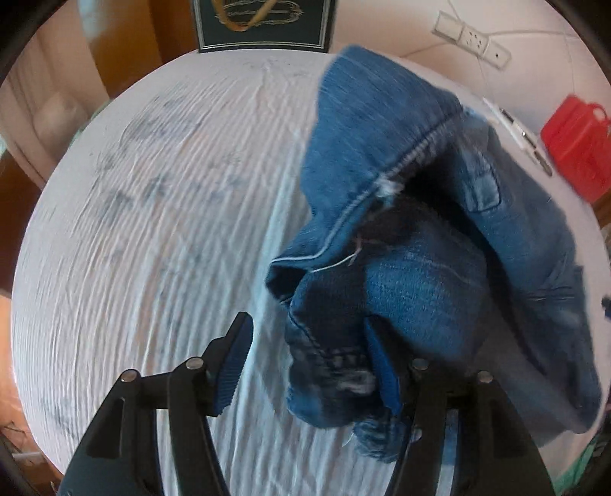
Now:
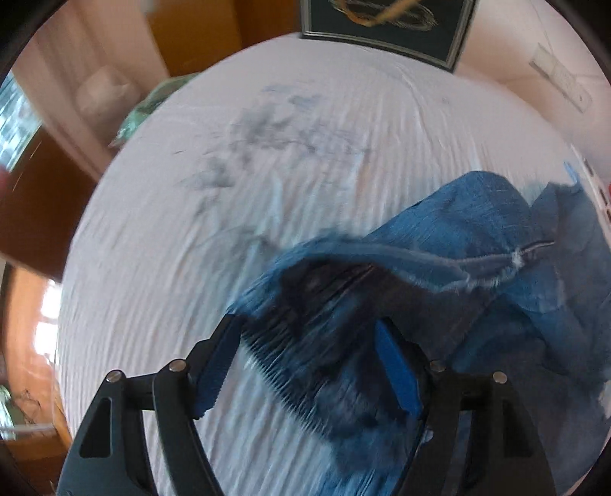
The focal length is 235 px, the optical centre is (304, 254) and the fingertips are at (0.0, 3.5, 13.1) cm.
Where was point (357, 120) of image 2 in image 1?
[201, 106]
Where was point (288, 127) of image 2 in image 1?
[155, 123]
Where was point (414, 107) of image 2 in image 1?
[257, 85]
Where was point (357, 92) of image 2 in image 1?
[215, 85]
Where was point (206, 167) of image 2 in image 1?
[99, 172]
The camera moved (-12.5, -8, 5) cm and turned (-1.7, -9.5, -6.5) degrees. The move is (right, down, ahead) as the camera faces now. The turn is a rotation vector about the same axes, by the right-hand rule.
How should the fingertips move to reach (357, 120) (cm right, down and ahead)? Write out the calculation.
Match in image 1: (201, 106)
Lens distortion: too large to triangulate
Depth ≈ 20.6 cm
Right of the camera ≈ 5.3 cm
Down from the camera ≈ -13.6 cm
From the fingertips = (right, down, depth) - fingertips = (5.3, -13.6, 20.6) - (0.0, 3.5, 13.1) = (5.3, -17.1, 7.5) cm
Would closing now pinch that exact spot? no
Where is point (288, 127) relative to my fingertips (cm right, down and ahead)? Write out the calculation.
Match in image 1: (155, 123)
Lens distortion: too large to triangulate
Depth ≈ 20.6 cm
Right of the camera ≈ -1.6 cm
Down from the camera ≈ -12.5 cm
From the fingertips = (right, down, depth) - fingertips = (-1.6, -12.5, 20.6) - (0.0, 3.5, 13.1) = (-1.6, -16.0, 7.5) cm
Would closing now pinch that exact spot? no
